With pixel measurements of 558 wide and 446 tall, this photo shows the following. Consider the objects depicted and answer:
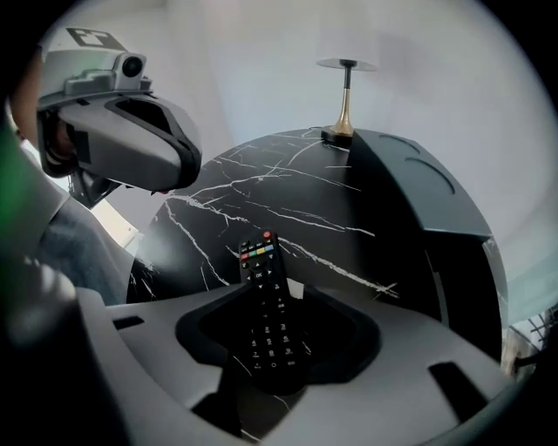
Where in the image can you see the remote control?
(268, 304)

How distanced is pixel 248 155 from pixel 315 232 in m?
0.277

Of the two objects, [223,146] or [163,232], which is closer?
[163,232]

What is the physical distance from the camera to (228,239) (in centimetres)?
16.6

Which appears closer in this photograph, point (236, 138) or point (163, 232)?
point (163, 232)

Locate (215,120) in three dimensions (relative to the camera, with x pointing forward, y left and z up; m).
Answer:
(0.717, 0.439, 0.686)

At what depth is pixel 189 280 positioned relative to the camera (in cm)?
13.5

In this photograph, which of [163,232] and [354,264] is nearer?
[354,264]

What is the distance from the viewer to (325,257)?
13.7 centimetres

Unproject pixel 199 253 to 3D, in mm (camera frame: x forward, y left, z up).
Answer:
(157, 108, -44)

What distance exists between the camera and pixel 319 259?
0.448 feet

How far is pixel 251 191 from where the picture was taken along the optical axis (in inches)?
8.73

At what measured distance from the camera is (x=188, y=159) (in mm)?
54

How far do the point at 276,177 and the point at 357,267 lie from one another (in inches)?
7.74

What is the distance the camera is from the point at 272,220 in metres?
0.177

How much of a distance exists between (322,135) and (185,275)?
46.0 centimetres

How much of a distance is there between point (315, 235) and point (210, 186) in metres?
0.227

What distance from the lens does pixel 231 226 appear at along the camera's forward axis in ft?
0.586
